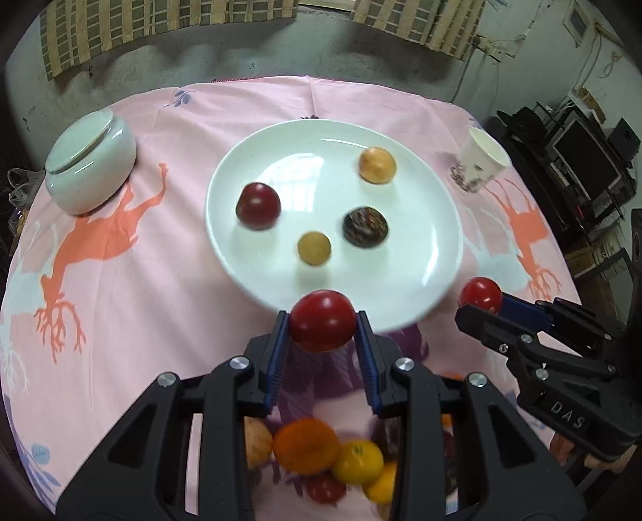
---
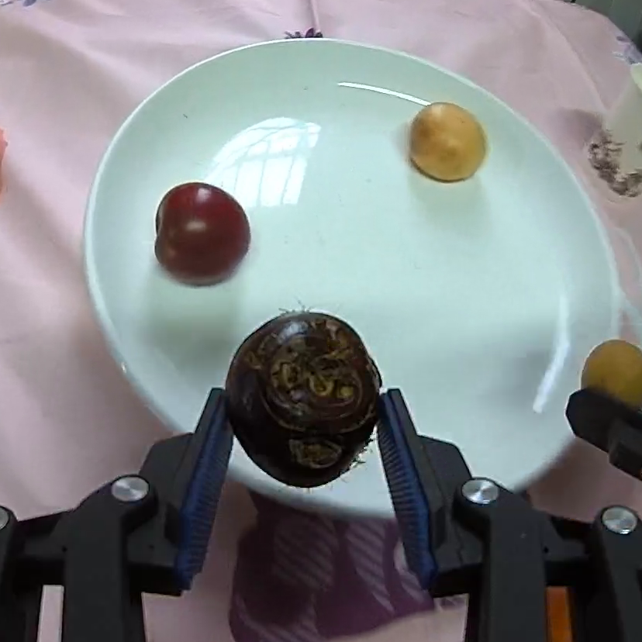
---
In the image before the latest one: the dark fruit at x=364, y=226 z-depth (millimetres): 215
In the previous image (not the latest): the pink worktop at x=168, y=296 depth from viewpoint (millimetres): 178
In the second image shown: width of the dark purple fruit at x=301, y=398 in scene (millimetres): 37
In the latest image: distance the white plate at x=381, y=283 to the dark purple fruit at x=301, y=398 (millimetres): 120
